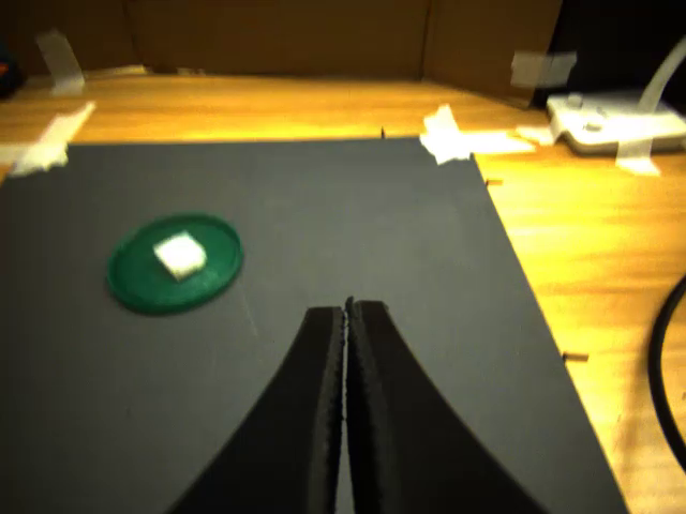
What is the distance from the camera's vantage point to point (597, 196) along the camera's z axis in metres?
0.480

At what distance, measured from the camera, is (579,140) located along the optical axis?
0.524 metres

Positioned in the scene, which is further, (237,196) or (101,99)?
(101,99)

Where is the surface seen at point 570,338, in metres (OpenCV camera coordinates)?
(0.130, 0.047, 0.374)

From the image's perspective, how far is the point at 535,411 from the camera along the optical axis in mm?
328

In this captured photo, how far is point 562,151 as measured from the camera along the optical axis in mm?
526

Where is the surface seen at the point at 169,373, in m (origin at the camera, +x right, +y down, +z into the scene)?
(-0.092, 0.062, 0.348)

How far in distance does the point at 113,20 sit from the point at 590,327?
20.53 inches

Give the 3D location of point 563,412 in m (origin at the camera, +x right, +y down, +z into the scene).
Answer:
(0.110, 0.078, 0.329)

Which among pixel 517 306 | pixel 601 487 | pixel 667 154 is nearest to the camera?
pixel 601 487

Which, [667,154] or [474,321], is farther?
[667,154]

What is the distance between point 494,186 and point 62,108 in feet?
1.291

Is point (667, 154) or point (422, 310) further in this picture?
point (667, 154)

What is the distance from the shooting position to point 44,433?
320 mm

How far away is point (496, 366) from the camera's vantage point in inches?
13.76

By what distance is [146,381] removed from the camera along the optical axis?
34.5 centimetres

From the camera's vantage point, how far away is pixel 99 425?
0.322 m

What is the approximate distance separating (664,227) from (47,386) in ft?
1.316

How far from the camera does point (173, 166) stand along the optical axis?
1.638ft

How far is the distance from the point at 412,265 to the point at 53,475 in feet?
0.746

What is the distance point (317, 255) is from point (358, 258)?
0.087 ft

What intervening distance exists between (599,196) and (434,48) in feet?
0.785

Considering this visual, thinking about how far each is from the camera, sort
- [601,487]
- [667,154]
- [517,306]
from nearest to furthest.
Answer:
[601,487]
[517,306]
[667,154]
